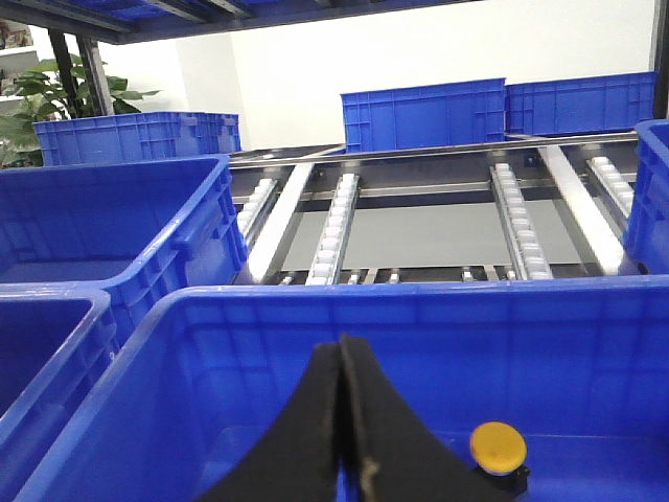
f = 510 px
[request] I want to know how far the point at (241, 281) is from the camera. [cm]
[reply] 68.8cm
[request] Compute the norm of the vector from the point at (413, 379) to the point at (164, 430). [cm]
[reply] 20.2cm
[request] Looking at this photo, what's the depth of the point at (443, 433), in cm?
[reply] 45.5cm
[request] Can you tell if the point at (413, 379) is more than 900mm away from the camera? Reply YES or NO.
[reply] NO
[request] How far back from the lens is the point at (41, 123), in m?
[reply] 1.468m
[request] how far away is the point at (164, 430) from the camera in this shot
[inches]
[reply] 15.8in
